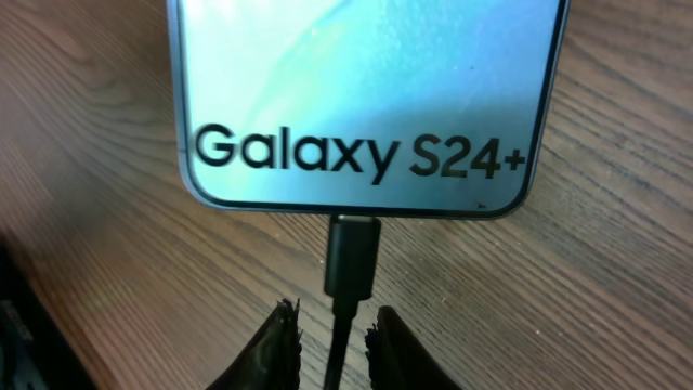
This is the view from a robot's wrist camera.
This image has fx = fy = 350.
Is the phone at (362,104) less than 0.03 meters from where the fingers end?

No

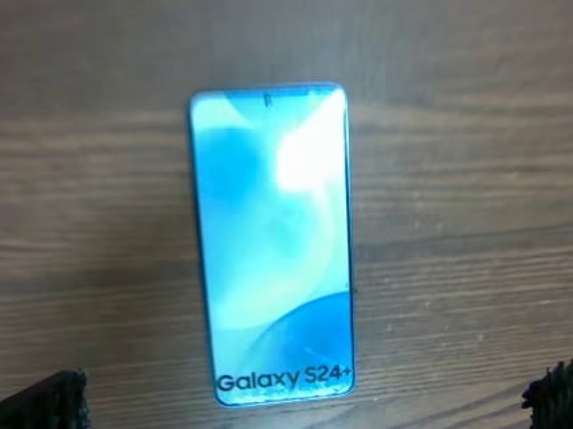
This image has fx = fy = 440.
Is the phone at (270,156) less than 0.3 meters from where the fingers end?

Yes

